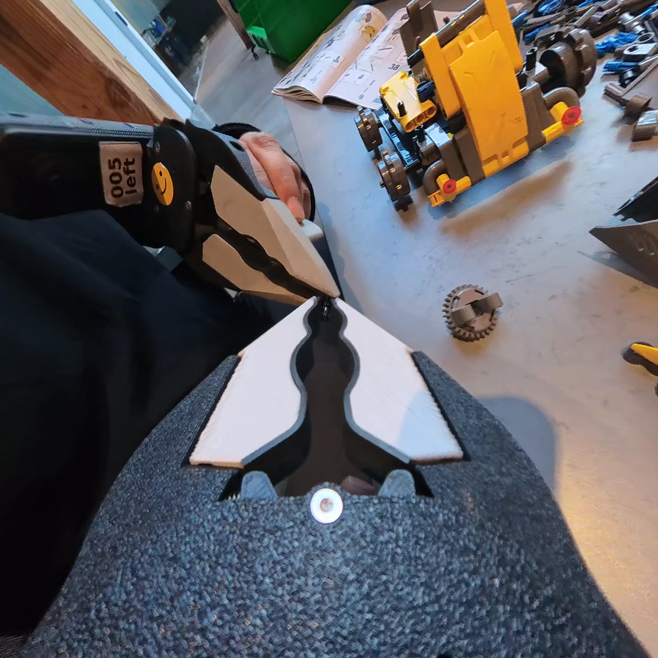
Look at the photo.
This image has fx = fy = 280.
How far off is the spot at pixel x=406, y=212 from whoever took this picture (centimetres)?
It's roughly 21.7 cm from the lens.
What depth would a depth sensor at the camera report for the spot at pixel x=621, y=81 (centimetres)?
I'd estimate 16.4 cm.
How far does the spot at pixel x=406, y=212 sit from the spot at pixel x=621, y=81 (centimetres)?
About 13.7 cm, straight-line.
From the spot at pixel x=599, y=428, how far is the spot at pixel x=175, y=162 (centimetres)?
Close to 25.7 cm.
The spot at pixel x=617, y=562 and the spot at pixel x=544, y=278: which is further from the camera?
The spot at pixel x=544, y=278, it's more distant.
Looking from the camera, how much further away is the spot at pixel x=175, y=162 than the spot at pixel x=599, y=428 (centimetres)?
Around 5.6 cm, I think.
What's the distance from my viewpoint to the spot at pixel x=30, y=507 (centimetres)?
Its depth is about 17.4 cm.
If you stretched a string from the spot at pixel x=617, y=562 straight to the spot at pixel x=544, y=278, how long would it be (centimetres)?
12.1 cm or so.
